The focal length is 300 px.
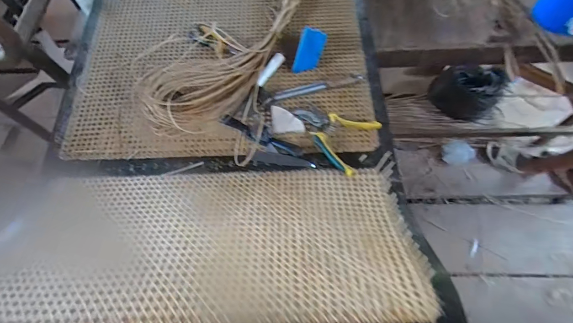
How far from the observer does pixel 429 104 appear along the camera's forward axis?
1.511 meters

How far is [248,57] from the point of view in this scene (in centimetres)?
69.8

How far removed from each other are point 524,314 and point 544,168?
62.1 cm

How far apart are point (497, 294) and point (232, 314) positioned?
1190 millimetres

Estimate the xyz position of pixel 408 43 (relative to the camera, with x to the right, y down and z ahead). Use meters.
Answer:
(0.358, -0.346, 0.882)

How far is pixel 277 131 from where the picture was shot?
2.166 ft

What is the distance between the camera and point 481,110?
1444mm

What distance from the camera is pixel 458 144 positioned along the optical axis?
137.6 centimetres

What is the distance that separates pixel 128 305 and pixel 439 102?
1582 millimetres

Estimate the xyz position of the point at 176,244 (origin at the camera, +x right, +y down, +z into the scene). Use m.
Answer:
(-0.181, 0.136, 0.495)

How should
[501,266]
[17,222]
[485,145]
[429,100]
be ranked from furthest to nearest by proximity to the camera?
[429,100] > [485,145] > [501,266] > [17,222]

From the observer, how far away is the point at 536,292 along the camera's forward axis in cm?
114.6

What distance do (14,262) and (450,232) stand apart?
1391 millimetres

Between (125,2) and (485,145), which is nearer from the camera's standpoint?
(125,2)

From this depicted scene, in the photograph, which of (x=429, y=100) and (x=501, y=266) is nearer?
(x=501, y=266)

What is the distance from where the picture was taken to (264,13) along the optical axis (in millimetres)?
792

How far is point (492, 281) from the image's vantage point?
1170mm

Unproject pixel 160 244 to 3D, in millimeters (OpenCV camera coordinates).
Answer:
(-207, 137, 494)

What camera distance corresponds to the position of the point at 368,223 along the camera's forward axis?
1.724ft

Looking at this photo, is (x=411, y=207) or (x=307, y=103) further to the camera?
(x=411, y=207)

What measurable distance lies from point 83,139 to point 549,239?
1.639 metres

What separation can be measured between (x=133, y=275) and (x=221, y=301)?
145 millimetres

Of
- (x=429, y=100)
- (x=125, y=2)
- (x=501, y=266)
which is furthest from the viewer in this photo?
(x=429, y=100)
